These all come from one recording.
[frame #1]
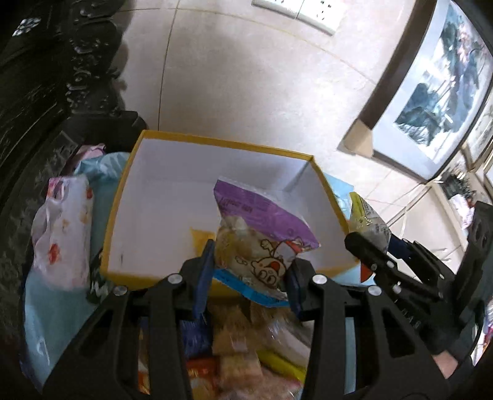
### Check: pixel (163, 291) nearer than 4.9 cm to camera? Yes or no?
no

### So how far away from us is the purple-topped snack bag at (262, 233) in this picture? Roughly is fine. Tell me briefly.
Around 9 cm.

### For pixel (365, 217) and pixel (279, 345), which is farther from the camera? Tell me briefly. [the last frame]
My answer is pixel (279, 345).

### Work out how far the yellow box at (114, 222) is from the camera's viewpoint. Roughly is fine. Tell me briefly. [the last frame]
Around 17 cm.

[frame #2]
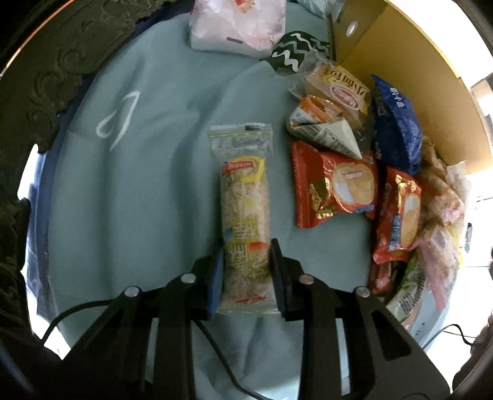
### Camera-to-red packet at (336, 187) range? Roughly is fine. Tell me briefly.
Approximately 12 cm.

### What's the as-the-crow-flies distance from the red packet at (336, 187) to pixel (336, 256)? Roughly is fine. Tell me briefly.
Around 6 cm, point to point.

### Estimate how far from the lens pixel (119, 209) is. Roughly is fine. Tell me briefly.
The depth is 10 cm.

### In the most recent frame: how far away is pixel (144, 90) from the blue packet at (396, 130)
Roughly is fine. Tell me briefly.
Around 19 cm.

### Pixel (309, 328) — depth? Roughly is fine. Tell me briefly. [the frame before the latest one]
Close to 22 cm.

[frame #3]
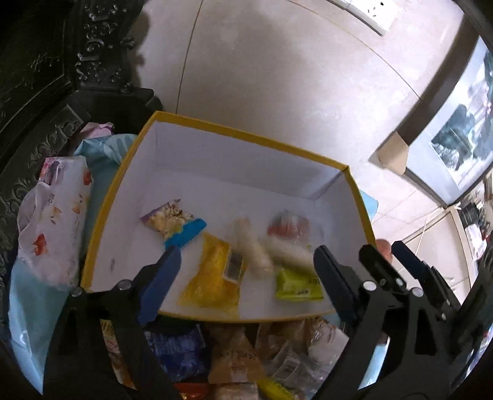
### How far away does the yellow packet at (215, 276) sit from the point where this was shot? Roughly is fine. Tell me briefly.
Roughly 20 cm.

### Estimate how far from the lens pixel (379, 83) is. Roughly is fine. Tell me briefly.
About 25 cm from the camera.

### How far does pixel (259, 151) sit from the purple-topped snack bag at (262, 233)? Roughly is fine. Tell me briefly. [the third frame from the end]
About 25 cm apart.

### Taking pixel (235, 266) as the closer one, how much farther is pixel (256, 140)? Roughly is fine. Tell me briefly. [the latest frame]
Just about 4 cm.

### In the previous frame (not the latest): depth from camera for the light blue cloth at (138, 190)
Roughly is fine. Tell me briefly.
Roughly 11 cm.

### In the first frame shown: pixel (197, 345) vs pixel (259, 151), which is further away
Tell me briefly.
Pixel (259, 151) is more distant.

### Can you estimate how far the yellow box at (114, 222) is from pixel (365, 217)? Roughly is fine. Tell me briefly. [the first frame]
Just about 25 cm.

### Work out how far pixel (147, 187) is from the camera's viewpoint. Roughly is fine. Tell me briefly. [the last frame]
Roughly 27 cm from the viewpoint.

